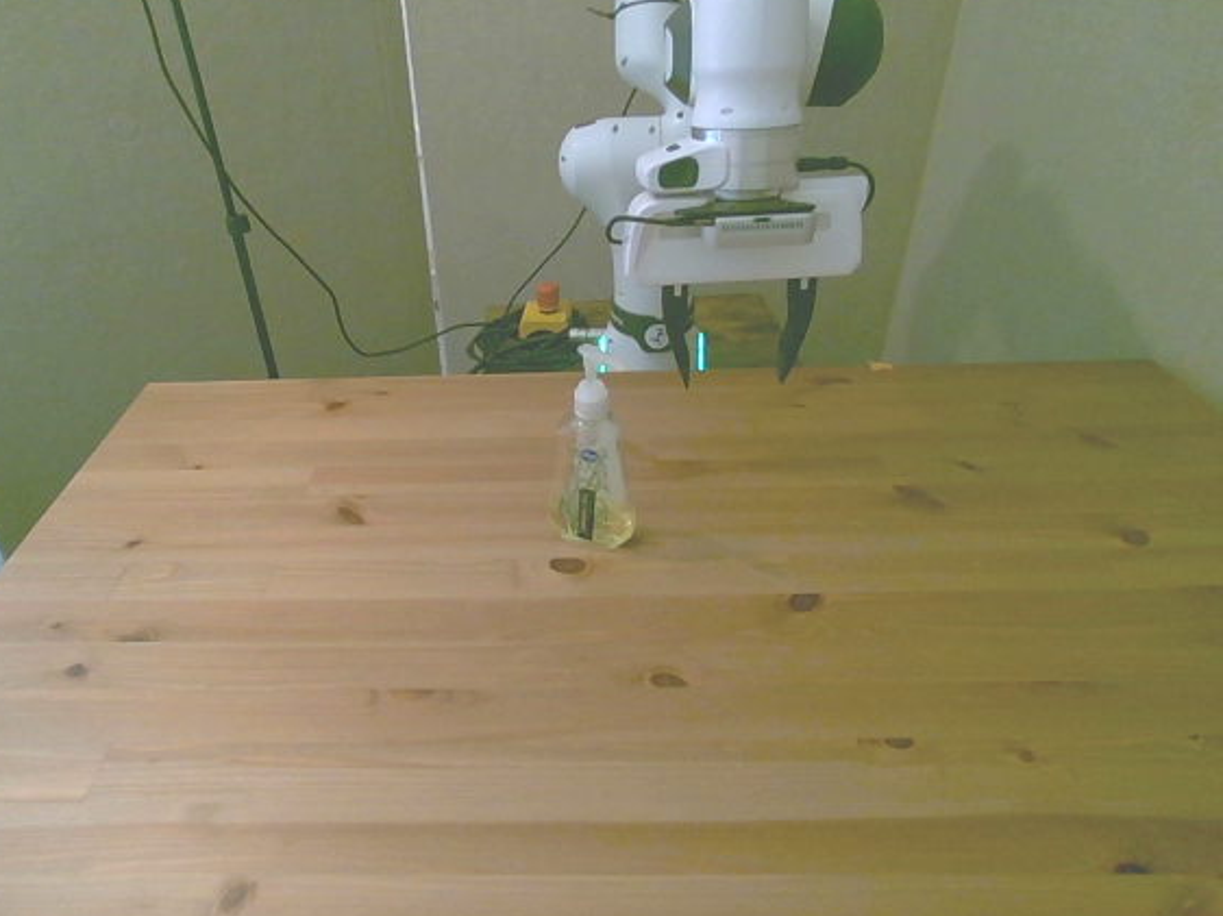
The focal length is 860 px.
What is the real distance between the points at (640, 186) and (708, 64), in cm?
9.9
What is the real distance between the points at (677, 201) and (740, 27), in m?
0.13
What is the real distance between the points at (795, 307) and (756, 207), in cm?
10.3
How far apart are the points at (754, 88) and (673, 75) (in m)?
0.09
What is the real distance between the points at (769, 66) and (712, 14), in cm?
5.6
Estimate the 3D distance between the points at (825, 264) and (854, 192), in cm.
6.0
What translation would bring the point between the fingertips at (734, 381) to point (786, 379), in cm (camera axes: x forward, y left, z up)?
-1.3, -4.3, 0.1
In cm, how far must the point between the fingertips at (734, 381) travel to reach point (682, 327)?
7.7
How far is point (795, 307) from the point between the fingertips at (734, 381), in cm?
8.5
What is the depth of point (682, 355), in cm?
75.4
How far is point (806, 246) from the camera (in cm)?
70.4
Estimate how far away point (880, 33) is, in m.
0.70
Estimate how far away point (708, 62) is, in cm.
63.7
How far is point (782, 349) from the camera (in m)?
0.76
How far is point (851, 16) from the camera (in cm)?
68.5
